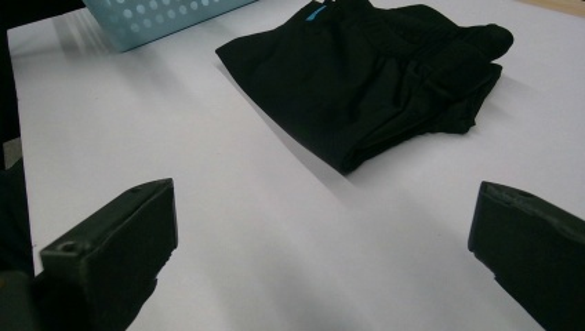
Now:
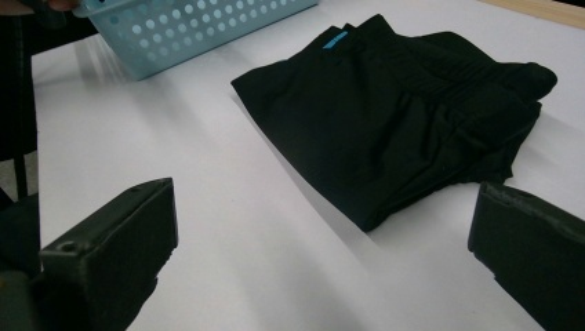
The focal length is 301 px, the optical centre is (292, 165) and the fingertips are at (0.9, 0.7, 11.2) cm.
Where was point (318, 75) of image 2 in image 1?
[299, 42]
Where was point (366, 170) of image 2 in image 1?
[342, 118]
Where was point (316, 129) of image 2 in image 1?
[297, 89]
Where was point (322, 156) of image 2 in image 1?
[302, 110]
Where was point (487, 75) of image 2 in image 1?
[453, 37]
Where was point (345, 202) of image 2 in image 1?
[324, 145]
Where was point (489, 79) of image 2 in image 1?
[454, 40]
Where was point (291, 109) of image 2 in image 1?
[274, 73]
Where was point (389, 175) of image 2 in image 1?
[364, 120]
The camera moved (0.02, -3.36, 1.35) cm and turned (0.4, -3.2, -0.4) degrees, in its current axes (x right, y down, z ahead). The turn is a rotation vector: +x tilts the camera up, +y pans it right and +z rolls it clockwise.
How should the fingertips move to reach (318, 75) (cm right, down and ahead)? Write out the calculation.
Match in image 1: (299, 42)
Lens distortion: small
Corrected for the turn = (299, 42) rotated by (-0.4, 3.2, 0.4) degrees = (317, 44)
Disparity in y = 44 - 75 = -31 px
Pixels from centre = 44 - 165 = -121 px
Depth = (focal length × move down - pixels from centre × move ahead) / disparity = (301 × (-3.36) - (-121) × 1.35) / (-31) = (-1011.36 - (-163.35)) / (-31) = -848.01 / (-31) = 27.4 cm
Right of the camera = (x - centre x) × depth / focal length = (318 - 292) × 27.4 / 301 = 2.4 cm
Down from the camera = (y - centre y) × depth / focal length = (75 - 165) × 27.4 / 301 = -8.2 cm
Offset = (right, down, depth) - fingertips = (2.4, -8.2, 27.4) - (0.9, 0.7, 11.2) = (1.5, -8.9, 16.2) cm
If I closed now, would that point be between the fingertips? no
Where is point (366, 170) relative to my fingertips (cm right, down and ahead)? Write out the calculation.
Match in image 1: (342, 118)
Lens distortion: small
Corrected for the turn = (342, 118) rotated by (-0.4, 3.2, 0.4) degrees = (360, 120)
Disparity in y = 120 - 170 = -50 px
Pixels from centre = 120 - 165 = -45 px
Depth = (focal length × move down - pixels from centre × move ahead) / disparity = (301 × (-3.36) - (-45) × 1.35) / (-50) = (-1011.36 - (-60.75)) / (-50) = -950.61 / (-50) = 19.0 cm
Right of the camera = (x - centre x) × depth / focal length = (366 - 292) × 19.0 / 301 = 4.7 cm
Down from the camera = (y - centre y) × depth / focal length = (170 - 165) × 19.0 / 301 = 0.3 cm
Offset = (right, down, depth) - fingertips = (4.7, 0.3, 19.0) - (0.9, 0.7, 11.2) = (3.8, -0.4, 7.8) cm
If I closed now, would that point be between the fingertips? no
